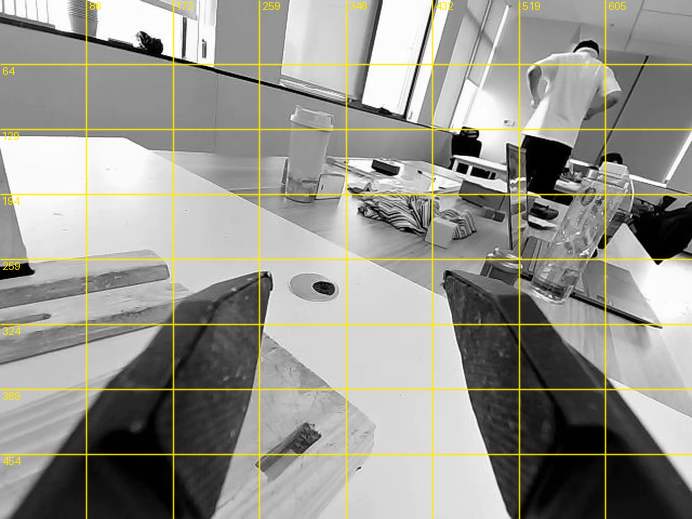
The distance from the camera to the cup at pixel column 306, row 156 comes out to 27 inches.
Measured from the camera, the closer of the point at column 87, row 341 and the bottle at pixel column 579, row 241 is the point at column 87, row 341.
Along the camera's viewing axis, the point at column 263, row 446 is 7 inches out.
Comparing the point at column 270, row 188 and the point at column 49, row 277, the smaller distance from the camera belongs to the point at column 49, row 277.
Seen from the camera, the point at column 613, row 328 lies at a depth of 20 inches.
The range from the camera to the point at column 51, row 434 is 6 inches.
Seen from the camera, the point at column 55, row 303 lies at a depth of 10 inches.
